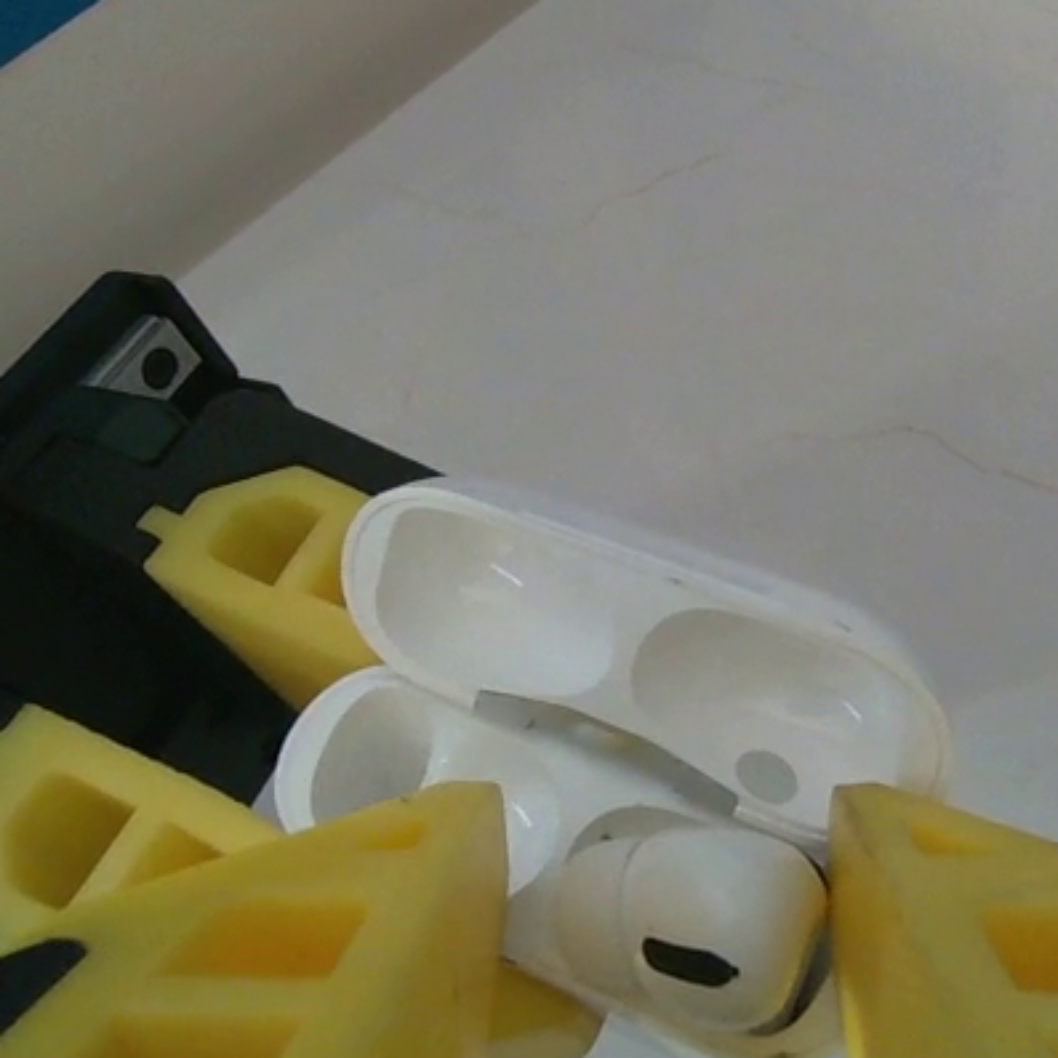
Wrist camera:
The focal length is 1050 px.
> the white plastic earbud how wide
Report lengths in meters. Leave out the unit.
0.022
> the depth at the white pebble-shaped plastic charging case, in meters? Leave out the unit.
0.095
> Distance from the white plastic earbud at (x=694, y=923) to the white pebble-shaped plastic charging case at (x=592, y=664), in meters? Leave out the unit.
0.024
